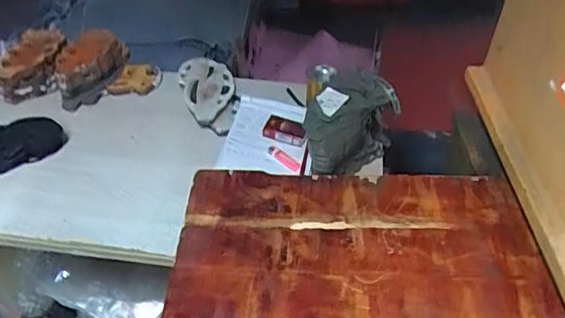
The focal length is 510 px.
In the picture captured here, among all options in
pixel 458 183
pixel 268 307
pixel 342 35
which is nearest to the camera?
pixel 268 307

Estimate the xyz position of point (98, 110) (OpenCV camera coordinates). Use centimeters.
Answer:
(-44.3, -11.5, 122.9)

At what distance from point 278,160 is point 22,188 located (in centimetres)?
51.7

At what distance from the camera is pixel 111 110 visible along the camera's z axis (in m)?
1.235

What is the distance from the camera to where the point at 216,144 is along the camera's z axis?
1.118 meters

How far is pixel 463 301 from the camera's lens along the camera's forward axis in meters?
0.661

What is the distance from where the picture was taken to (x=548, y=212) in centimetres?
66.0

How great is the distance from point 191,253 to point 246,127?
441 mm

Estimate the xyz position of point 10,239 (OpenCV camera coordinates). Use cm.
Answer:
(-48.8, 14.4, 91.8)

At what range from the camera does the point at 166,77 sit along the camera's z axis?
1.281 meters

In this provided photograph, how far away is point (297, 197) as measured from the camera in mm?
801

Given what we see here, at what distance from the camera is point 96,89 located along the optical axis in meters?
1.206

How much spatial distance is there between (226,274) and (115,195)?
41.0cm

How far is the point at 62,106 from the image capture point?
3.992 ft

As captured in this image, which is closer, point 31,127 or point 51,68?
point 31,127

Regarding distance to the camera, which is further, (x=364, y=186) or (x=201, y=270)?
(x=364, y=186)

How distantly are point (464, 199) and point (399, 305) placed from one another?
23.8cm

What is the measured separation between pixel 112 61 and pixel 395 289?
86.0 cm

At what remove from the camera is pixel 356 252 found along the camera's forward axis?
2.358ft

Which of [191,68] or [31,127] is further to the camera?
[191,68]

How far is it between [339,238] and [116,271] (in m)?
0.694

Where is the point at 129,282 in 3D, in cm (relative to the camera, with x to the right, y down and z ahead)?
(-36.4, 29.2, 121.2)

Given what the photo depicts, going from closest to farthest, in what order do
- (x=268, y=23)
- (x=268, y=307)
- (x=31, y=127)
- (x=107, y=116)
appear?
(x=268, y=307) < (x=31, y=127) < (x=107, y=116) < (x=268, y=23)
